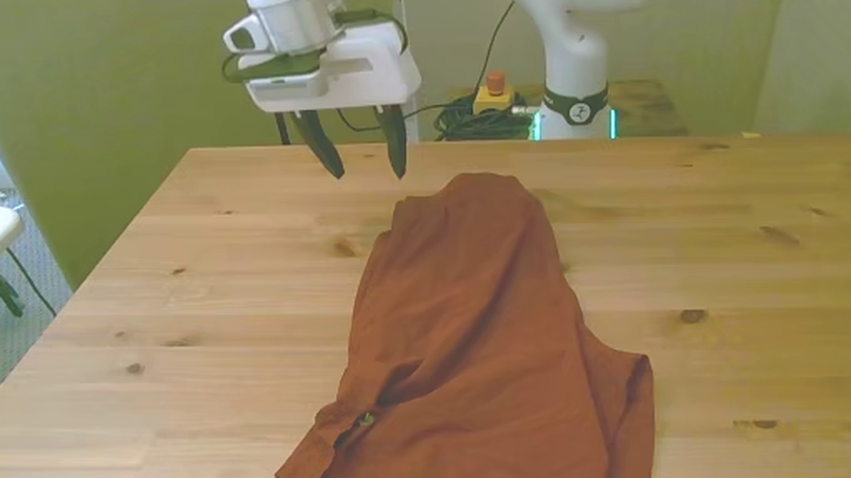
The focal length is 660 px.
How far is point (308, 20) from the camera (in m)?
0.625
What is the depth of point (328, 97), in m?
0.694
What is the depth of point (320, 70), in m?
0.679
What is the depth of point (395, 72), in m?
0.645
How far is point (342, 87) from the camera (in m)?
0.679
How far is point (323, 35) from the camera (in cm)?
63.9
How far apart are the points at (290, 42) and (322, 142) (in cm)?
15.1
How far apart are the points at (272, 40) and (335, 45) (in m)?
0.060
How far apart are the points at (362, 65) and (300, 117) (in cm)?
12.5
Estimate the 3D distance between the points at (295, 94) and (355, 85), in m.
0.080
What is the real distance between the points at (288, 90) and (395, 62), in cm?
14.0
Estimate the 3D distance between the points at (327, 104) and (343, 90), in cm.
3.2
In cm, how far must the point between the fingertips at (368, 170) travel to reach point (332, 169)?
4.4
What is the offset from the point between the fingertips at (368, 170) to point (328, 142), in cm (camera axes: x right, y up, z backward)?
-4.6, 3.3, 0.5
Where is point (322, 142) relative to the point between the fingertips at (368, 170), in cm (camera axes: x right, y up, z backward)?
-5.1, 3.2, 1.6
